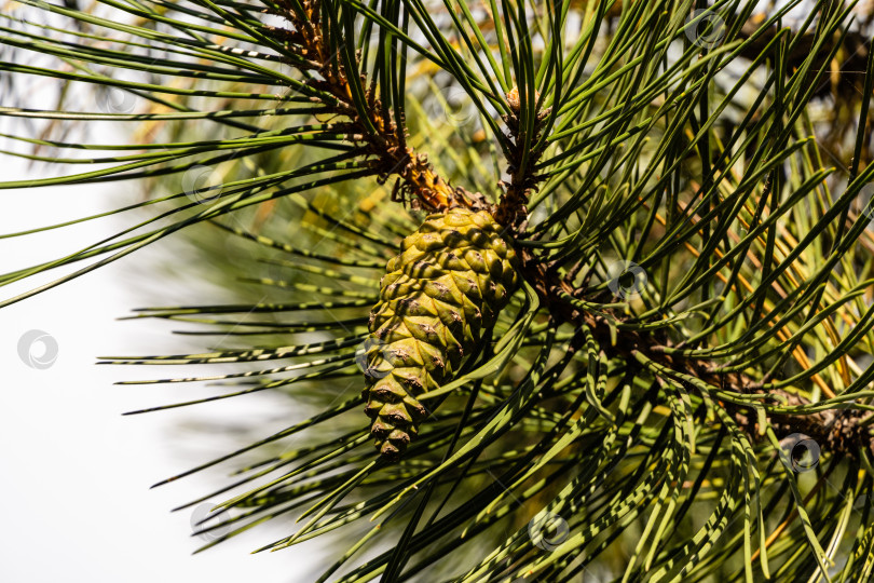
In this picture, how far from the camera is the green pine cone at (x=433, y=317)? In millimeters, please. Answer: 297 millimeters
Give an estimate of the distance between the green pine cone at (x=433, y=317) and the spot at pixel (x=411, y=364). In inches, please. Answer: 0.6 inches
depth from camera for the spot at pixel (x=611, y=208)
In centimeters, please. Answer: 31.8 centimeters
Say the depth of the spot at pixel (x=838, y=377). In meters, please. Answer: 0.398 meters
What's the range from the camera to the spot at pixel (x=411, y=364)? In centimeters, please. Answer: 29.3 centimeters
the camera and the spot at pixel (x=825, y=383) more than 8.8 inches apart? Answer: yes
